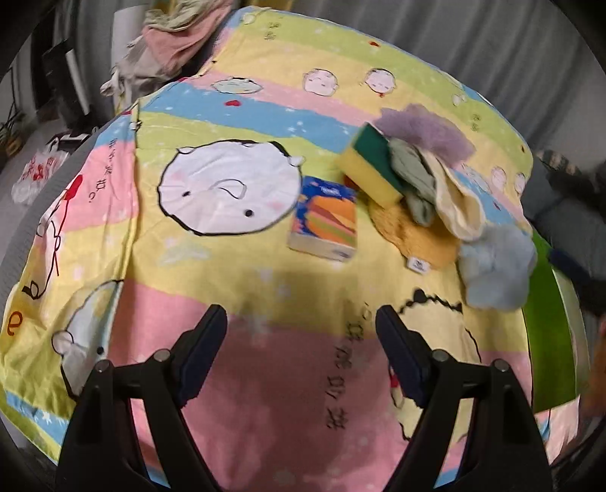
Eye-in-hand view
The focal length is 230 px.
Which one is more in the foreground, the cartoon bedsheet @ column 235, row 98 or the surface at column 143, row 146?
(A) the surface at column 143, row 146
(B) the cartoon bedsheet @ column 235, row 98
-> (A) the surface at column 143, row 146
For my depth test, please say which of the surface at column 137, row 201 and the surface at column 199, row 67 is the farther object.
(A) the surface at column 137, row 201
(B) the surface at column 199, row 67
-> (B) the surface at column 199, row 67
the surface at column 171, row 173 or the surface at column 379, row 385 nearer to camera
(A) the surface at column 171, row 173
(B) the surface at column 379, row 385
-> (B) the surface at column 379, row 385
Work out how far the surface at column 294, row 346 is from the camera's viewpoint.
(A) 7.9 cm
(B) 14.2 cm
-> (B) 14.2 cm
